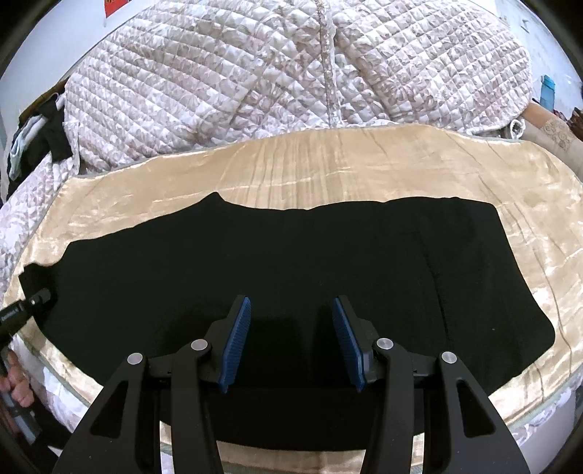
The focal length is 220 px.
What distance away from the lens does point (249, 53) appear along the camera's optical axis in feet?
0.985

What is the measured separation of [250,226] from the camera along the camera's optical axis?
209mm

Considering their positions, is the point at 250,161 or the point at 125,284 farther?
the point at 250,161

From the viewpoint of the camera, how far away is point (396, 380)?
0.055 metres

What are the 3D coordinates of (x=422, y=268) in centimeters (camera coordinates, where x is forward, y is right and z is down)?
(14.1, 9.5, 1.8)

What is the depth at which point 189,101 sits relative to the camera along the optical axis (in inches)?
15.12

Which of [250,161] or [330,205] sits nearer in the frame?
[330,205]

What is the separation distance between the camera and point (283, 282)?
6.26 inches

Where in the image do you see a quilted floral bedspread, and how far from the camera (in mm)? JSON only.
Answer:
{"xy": [255, 73], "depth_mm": 337}

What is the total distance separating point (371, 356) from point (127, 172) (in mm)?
585

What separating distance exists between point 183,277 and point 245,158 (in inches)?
9.08

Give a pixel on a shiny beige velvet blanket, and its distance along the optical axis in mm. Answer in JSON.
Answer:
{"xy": [328, 168], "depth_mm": 276}

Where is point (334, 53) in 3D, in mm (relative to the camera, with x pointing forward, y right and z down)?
(307, 85, -365)

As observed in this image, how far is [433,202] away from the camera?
182 mm

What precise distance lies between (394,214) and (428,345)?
0.117 m

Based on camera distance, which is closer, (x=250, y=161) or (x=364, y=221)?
(x=364, y=221)

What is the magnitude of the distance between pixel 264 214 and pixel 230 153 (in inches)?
8.39

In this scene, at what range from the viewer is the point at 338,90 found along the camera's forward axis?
374 millimetres

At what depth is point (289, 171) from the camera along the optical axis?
0.946ft
